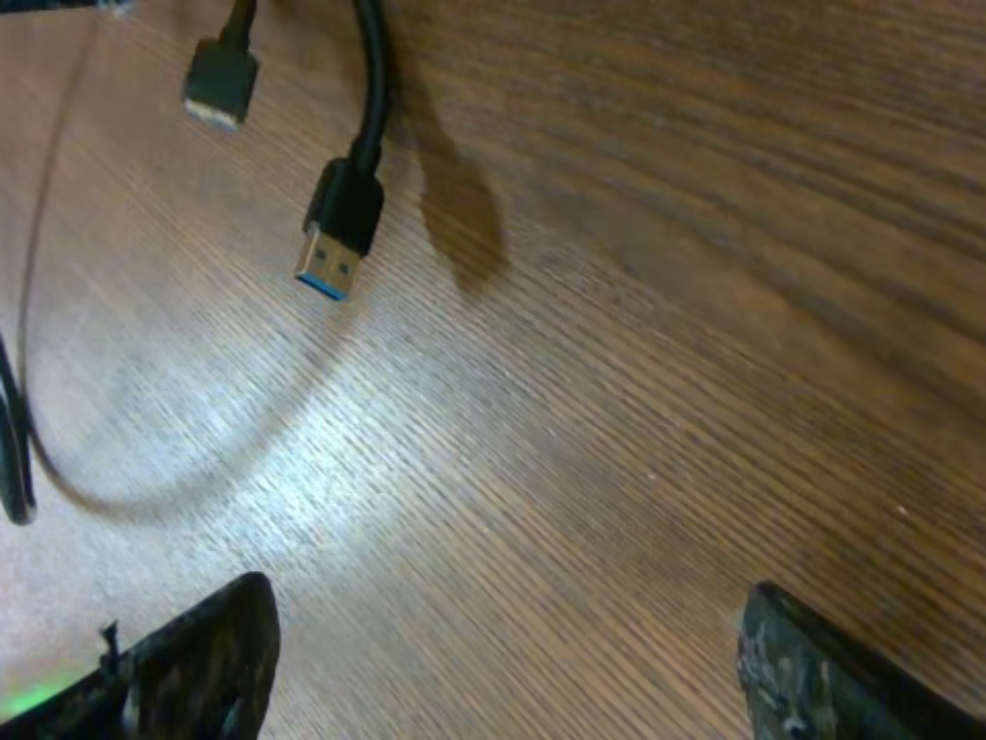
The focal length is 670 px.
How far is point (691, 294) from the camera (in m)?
0.133
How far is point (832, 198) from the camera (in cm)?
12.0
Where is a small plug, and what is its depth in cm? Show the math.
Pixel: (344, 214)
Edges: (319, 287), (359, 168)
Size in pixels = √((359 - 319)² + (287 - 168)²) = 126 px
True size ≈ 3.1 cm
Distance from the camera = focal length × true size / size in pixels = 670 × 3.1 / 126 = 16.5 cm
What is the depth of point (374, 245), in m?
0.179
